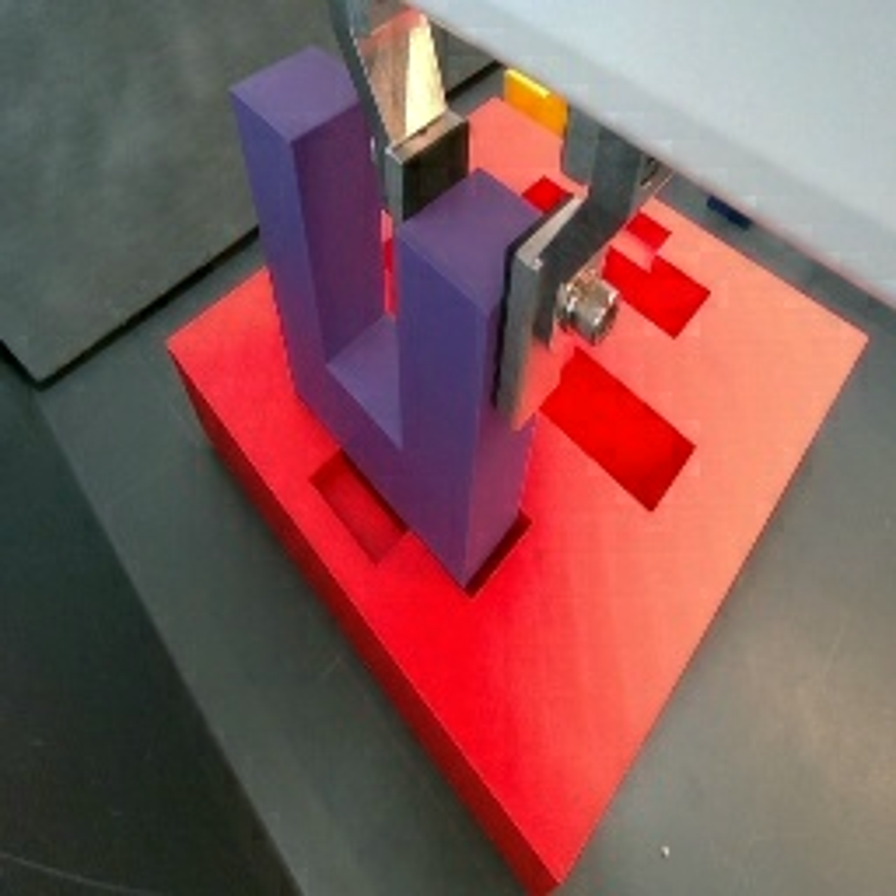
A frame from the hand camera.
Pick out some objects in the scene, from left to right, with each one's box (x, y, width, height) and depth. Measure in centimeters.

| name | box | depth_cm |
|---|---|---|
| black mat | [0, 0, 329, 378] | 32.5 |
| black mat | [0, 364, 284, 532] | 16.0 |
| red board with slots | [172, 102, 692, 790] | 23.9 |
| yellow block | [504, 70, 63, 66] | 39.0 |

